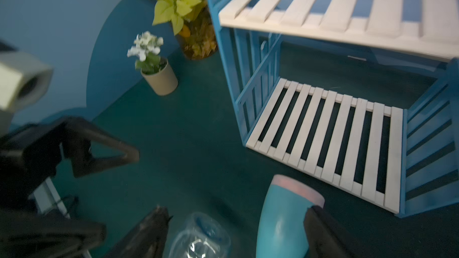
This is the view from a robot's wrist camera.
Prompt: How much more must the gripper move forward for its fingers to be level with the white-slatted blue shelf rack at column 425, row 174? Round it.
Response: The remaining forward travel before the fingers are even with the white-slatted blue shelf rack at column 425, row 174 is 5 inches.

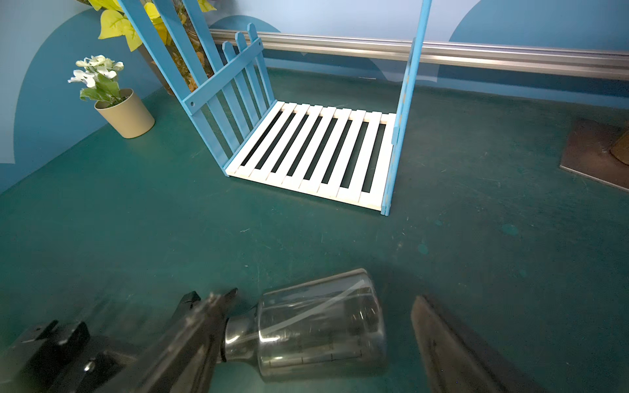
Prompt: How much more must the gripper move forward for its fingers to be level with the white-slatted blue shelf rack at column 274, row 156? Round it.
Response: The remaining forward travel before the fingers are even with the white-slatted blue shelf rack at column 274, row 156 is 13 inches.

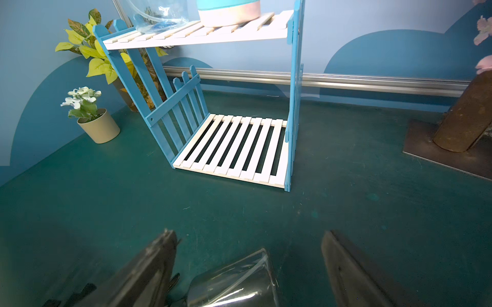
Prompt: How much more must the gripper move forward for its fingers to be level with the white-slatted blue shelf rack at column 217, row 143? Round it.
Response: The remaining forward travel before the fingers are even with the white-slatted blue shelf rack at column 217, row 143 is 15 inches.

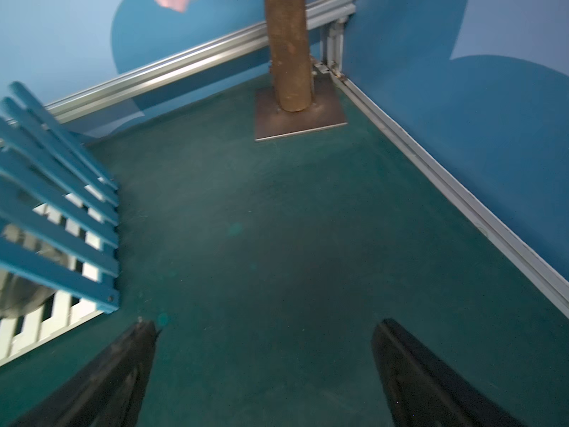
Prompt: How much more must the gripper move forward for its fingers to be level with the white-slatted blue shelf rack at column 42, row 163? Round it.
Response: The remaining forward travel before the fingers are even with the white-slatted blue shelf rack at column 42, row 163 is 7 inches.

